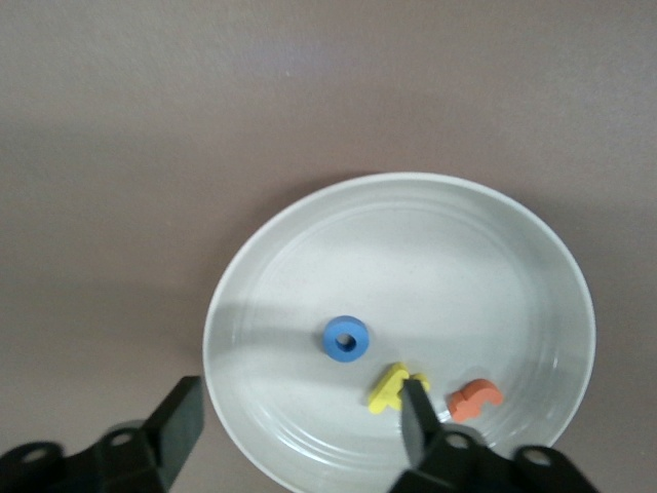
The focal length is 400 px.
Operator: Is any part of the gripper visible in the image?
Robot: Yes, its dark fingers are visible.
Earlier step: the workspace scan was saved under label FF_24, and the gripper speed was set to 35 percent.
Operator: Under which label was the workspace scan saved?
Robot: FF_24
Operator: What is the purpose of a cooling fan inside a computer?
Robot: It moves air through the computer to carry heat away from its components.
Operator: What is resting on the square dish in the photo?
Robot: The dish is round, not square.
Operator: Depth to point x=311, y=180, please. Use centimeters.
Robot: 20.3 centimetres
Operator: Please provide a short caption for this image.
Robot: Gripper above small colourful pieces in a dish
